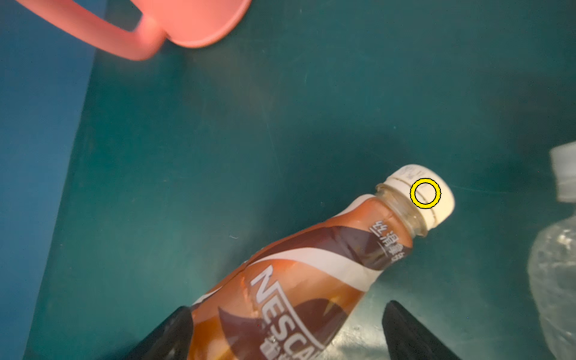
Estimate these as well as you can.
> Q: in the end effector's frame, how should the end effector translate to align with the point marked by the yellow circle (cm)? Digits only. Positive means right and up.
+6.0, +4.8
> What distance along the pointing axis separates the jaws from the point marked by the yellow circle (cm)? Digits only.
1.4
